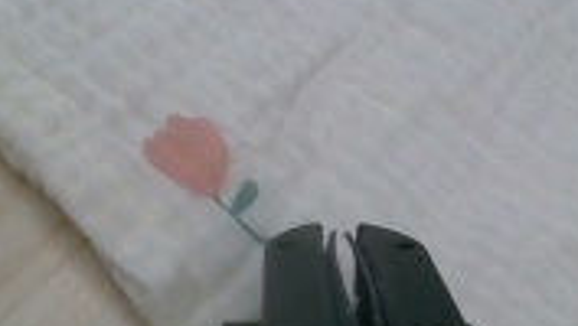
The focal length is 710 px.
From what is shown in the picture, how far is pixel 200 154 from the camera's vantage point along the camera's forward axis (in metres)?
0.129

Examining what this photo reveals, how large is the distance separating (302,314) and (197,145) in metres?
0.059

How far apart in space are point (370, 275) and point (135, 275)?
4.2 cm

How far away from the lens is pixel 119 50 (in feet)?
0.455

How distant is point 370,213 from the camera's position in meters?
0.124

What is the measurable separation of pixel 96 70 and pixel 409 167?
62 mm

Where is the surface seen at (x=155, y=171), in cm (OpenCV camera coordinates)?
(-2.4, 0.2, 12.5)

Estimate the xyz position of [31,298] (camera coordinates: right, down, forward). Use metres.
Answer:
(-0.040, 0.021, 0.107)

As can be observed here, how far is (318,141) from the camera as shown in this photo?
135mm

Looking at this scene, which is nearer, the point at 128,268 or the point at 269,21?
the point at 128,268

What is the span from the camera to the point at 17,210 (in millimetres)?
115

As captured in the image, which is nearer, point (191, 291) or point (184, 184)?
point (191, 291)

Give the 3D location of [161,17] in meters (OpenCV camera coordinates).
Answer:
(-0.026, -0.029, 0.146)

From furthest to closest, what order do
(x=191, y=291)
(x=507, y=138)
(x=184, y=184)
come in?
(x=507, y=138)
(x=184, y=184)
(x=191, y=291)

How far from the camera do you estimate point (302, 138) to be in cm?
13.5

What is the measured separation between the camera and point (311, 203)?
12.5cm

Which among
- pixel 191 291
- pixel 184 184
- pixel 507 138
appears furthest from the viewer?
pixel 507 138

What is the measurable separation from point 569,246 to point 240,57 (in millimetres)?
73

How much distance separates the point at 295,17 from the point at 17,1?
0.056 meters

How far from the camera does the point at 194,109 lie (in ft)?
0.441

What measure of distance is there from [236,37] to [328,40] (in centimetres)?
1.9

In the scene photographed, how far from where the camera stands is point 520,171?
14.1 centimetres

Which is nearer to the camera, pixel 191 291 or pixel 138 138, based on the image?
pixel 191 291
